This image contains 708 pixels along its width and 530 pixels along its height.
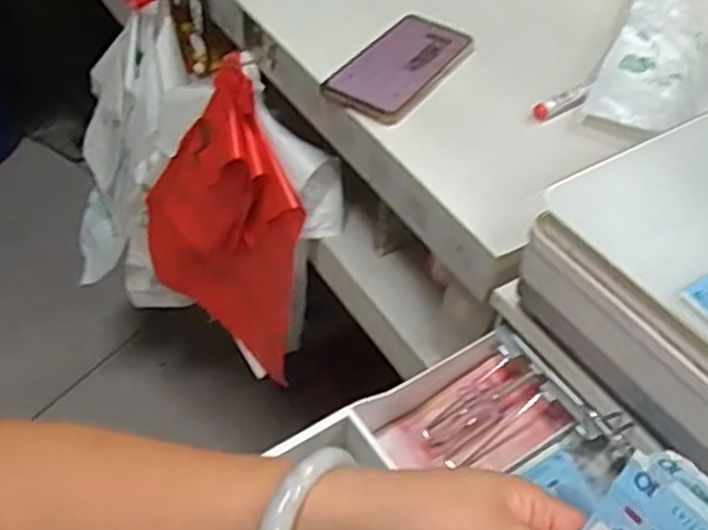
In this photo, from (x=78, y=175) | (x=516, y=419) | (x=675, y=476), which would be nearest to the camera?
(x=675, y=476)

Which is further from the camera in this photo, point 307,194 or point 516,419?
point 307,194

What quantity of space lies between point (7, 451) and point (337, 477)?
149mm

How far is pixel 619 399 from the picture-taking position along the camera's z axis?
1.595 ft

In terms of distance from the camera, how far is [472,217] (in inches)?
21.83

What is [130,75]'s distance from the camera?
942mm

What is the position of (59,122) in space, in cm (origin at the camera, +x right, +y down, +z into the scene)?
(-73.1, -35.5, 186.0)

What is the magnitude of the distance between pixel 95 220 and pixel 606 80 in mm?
785

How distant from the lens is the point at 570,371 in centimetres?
51.3

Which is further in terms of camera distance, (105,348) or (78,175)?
(78,175)

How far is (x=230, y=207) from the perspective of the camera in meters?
0.856

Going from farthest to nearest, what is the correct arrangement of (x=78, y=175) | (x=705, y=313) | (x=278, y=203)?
(x=78, y=175) → (x=278, y=203) → (x=705, y=313)

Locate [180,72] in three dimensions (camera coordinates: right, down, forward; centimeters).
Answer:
(-22.8, -25.3, 98.4)

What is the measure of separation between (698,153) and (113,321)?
116.8cm

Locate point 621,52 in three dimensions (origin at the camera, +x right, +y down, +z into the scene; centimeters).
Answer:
(23.9, -19.0, 66.7)

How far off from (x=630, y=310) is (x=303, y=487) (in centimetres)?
22.7

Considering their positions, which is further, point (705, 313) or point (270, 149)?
point (270, 149)

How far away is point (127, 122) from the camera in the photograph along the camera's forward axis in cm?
100.6

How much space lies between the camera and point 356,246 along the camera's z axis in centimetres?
78.0

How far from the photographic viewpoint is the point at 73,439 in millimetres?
338

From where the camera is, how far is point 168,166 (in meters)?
0.895

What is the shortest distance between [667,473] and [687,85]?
0.441 m

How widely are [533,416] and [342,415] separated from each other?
148 millimetres
